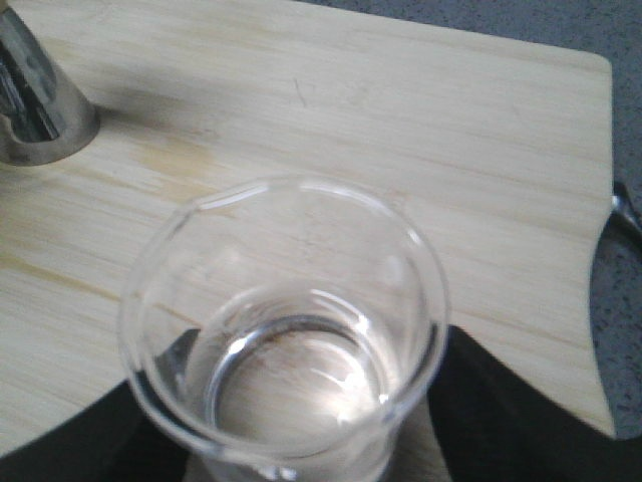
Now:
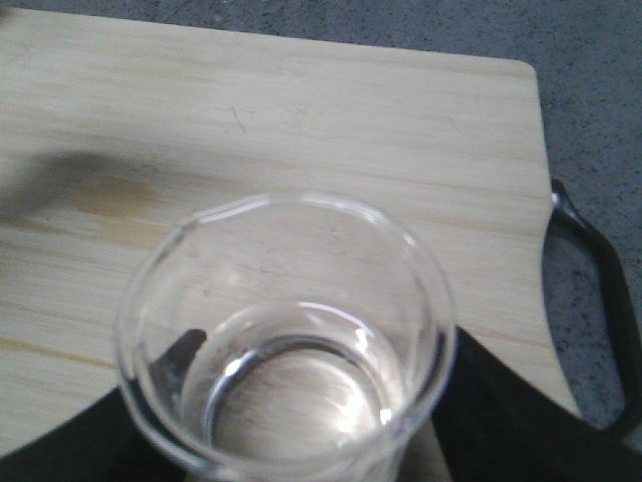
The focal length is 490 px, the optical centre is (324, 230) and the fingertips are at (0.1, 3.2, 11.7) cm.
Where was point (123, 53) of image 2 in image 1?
[196, 17]
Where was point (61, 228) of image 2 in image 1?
[127, 182]
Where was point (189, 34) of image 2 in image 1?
[260, 3]
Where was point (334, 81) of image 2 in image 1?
[399, 61]
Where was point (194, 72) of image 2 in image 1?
[261, 41]
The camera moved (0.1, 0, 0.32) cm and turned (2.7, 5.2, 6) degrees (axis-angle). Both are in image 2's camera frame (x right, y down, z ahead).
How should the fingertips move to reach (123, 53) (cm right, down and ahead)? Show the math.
Match in image 1: (196, 17)
Lens distortion: small
Corrected for the turn = (196, 17) rotated by (-2.7, -5.2, -6) degrees = (129, 55)
Parallax in x = 129 - 123 = 6 px, too small to triangulate
Depth: about 23.6 cm
Right of the camera = (x - centre x) * depth / focal length = (123 - 324) * 23.6 / 490 = -9.7 cm
Down from the camera = (y - centre y) * depth / focal length = (53 - 230) * 23.6 / 490 = -8.5 cm
Offset = (right, down, depth) - fingertips = (-9.7, -8.5, 23.6) - (0.1, 3.2, 11.7) = (-9.8, -11.7, 11.9) cm
Between the fingers? no
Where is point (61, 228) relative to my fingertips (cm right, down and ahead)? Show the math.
Match in image 1: (127, 182)
Lens distortion: small, but there's too little parallax to triangulate reliably
Depth: about 15.8 cm
Right of the camera = (x - centre x) * depth / focal length = (61 - 324) * 15.8 / 490 = -8.5 cm
Down from the camera = (y - centre y) * depth / focal length = (228 - 230) * 15.8 / 490 = -0.1 cm
Offset = (right, down, depth) - fingertips = (-8.5, -0.1, 15.8) - (0.1, 3.2, 11.7) = (-8.6, -3.3, 4.1) cm
Between the fingers? no
